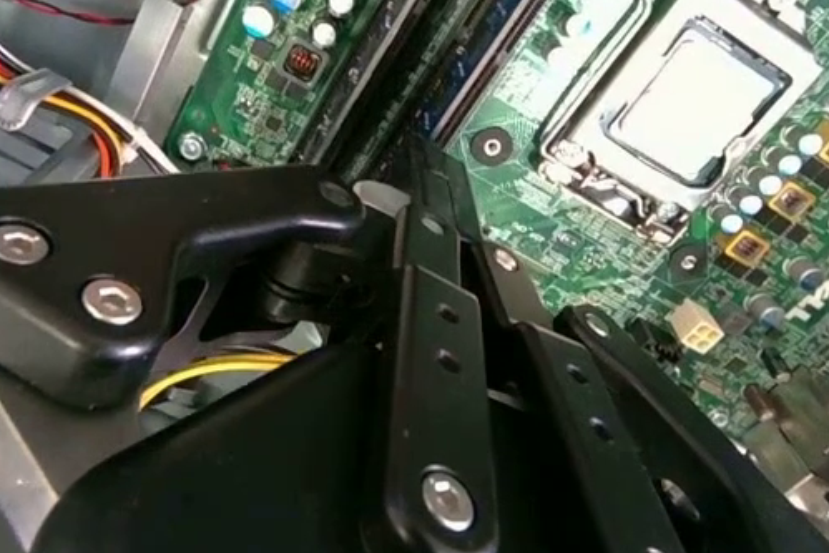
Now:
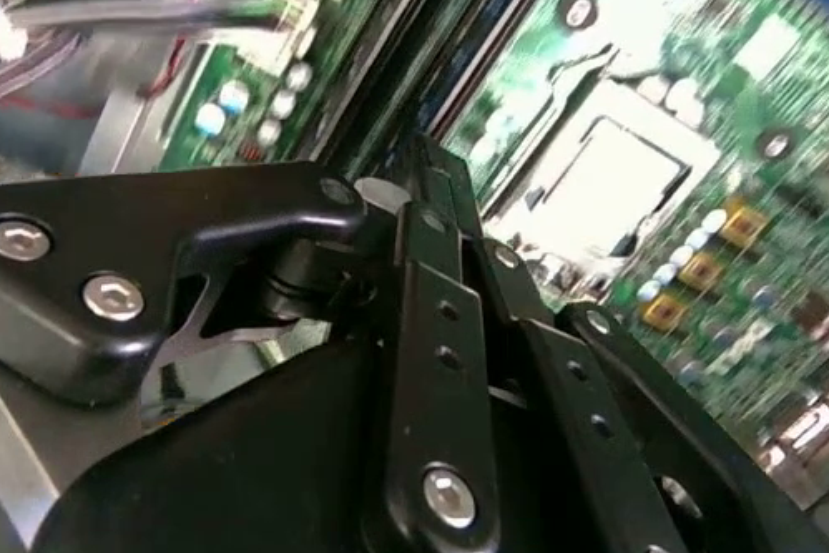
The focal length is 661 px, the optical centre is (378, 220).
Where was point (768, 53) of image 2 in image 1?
out of view
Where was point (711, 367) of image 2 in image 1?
[792, 313]
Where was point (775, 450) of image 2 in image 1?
out of view
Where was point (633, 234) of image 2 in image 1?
[721, 158]
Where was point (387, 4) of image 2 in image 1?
out of view
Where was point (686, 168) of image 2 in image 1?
[783, 84]
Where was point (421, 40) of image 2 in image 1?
out of view
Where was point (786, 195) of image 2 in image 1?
out of view
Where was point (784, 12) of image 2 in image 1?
out of view
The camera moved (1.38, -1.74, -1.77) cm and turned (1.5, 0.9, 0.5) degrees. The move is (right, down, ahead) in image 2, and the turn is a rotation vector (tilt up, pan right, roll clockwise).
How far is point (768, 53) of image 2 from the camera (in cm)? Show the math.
Same point in image 1: out of view, so can't triangulate
Depth by eye ≈ 18.2 cm
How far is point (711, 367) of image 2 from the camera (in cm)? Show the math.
Same point in image 1: (792, 313)
Lens distortion: small
With the camera's turn undone = (792, 313) rotated by (-1.5, -0.9, -0.5) degrees = (780, 326)
Disparity in x = 780 - 711 = 69 px
Pixels from centre = 780 - 378 = 402 px
Depth = (focal length × move right - pixels from centre × move ahead) / disparity = (661 × 1.38 - 402 × (-1.77)) / 69 = (912.18 - (-711.54)) / 69 = 1623.72 / 69 = 23.5 cm
